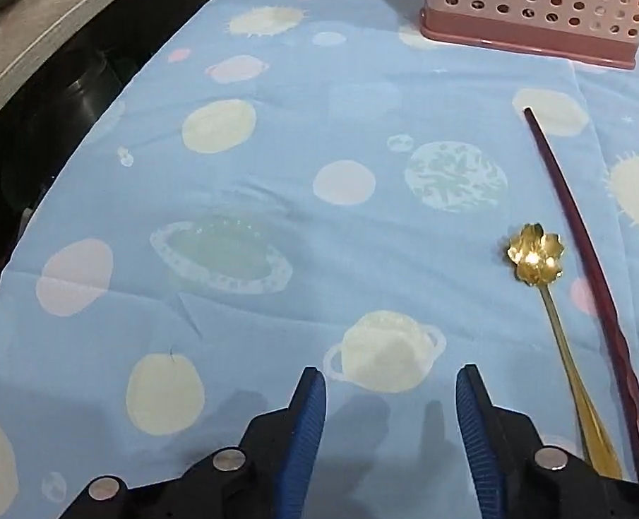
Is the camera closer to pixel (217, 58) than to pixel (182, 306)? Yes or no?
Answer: no
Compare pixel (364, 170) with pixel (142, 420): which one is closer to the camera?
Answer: pixel (142, 420)
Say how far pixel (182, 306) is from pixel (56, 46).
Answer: 225 mm
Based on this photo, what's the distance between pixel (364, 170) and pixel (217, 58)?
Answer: 164 mm
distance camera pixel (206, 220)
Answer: 204 mm
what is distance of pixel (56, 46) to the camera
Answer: 241 mm
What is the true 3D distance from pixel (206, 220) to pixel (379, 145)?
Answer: 97 mm
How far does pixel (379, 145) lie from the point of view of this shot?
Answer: 222 mm
